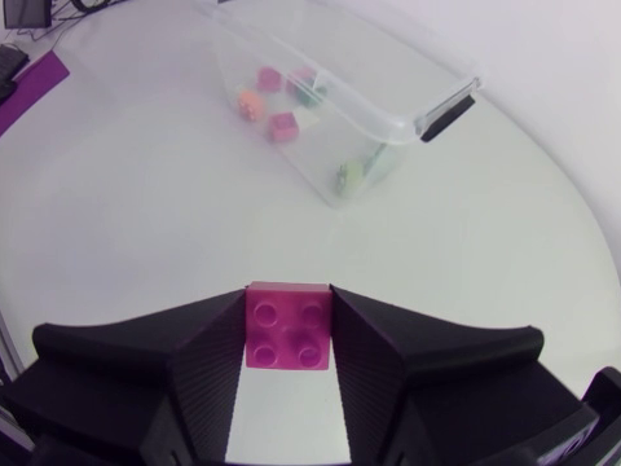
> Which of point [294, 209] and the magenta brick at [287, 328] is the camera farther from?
Point [294, 209]
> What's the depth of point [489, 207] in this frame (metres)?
0.376 metres
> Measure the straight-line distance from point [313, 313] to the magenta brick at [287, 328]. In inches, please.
0.4 inches
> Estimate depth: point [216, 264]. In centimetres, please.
29.8 centimetres
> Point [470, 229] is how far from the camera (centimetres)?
35.7 centimetres
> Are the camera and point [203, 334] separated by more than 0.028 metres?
Yep
